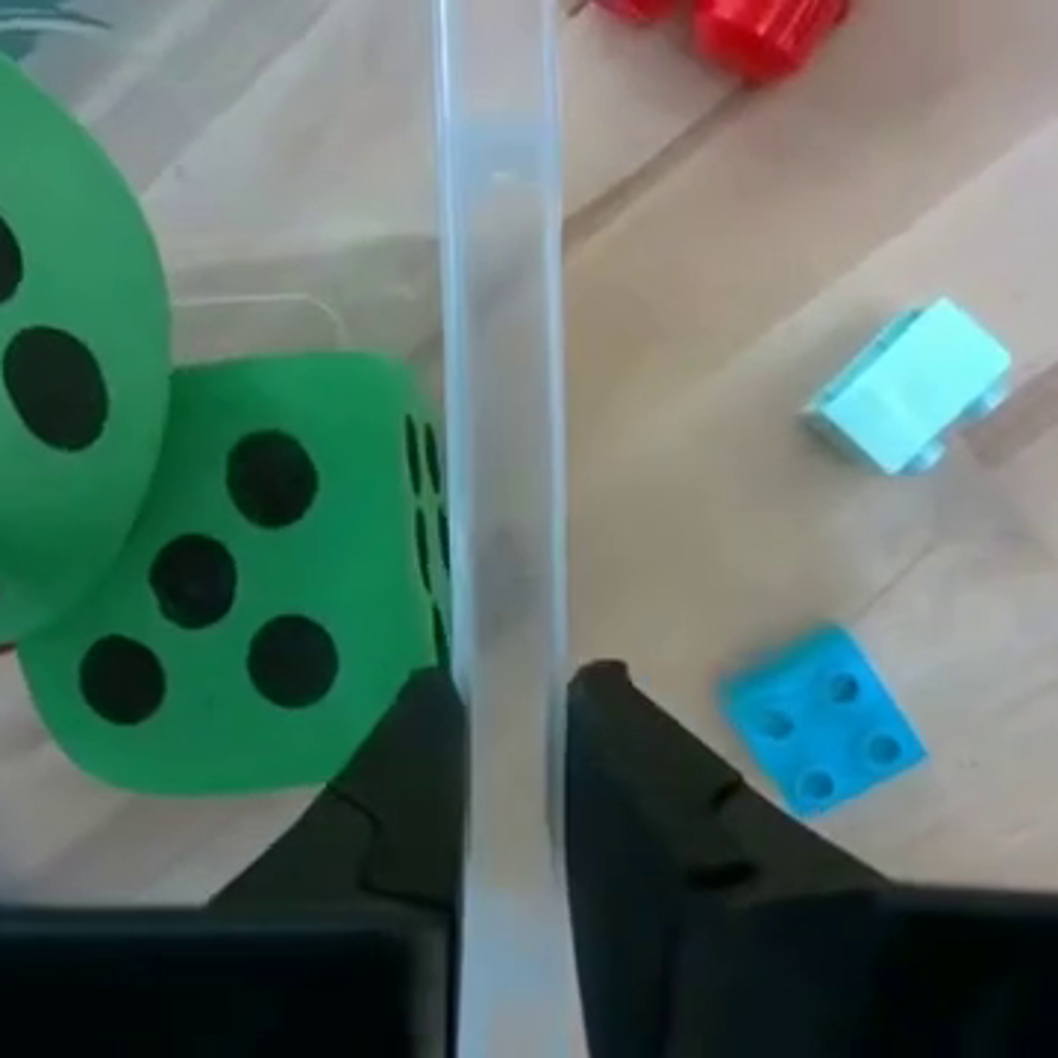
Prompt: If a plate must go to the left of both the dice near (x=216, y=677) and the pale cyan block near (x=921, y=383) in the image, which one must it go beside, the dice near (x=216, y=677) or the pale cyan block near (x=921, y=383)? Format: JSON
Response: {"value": "the dice"}

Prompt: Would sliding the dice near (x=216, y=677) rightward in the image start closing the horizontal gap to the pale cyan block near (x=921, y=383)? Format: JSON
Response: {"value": "yes"}

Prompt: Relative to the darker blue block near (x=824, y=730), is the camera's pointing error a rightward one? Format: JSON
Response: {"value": "no"}

